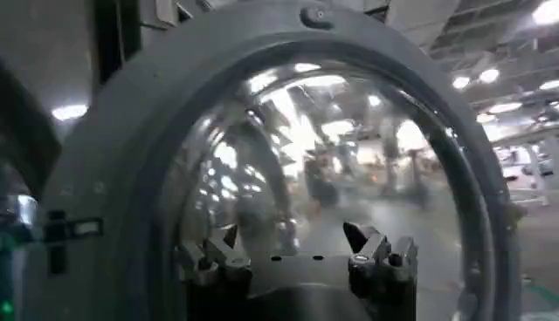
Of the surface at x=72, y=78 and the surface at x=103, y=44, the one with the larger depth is the surface at x=103, y=44.
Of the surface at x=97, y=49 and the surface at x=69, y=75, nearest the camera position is the surface at x=69, y=75.
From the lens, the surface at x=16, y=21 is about 0.250 metres away.
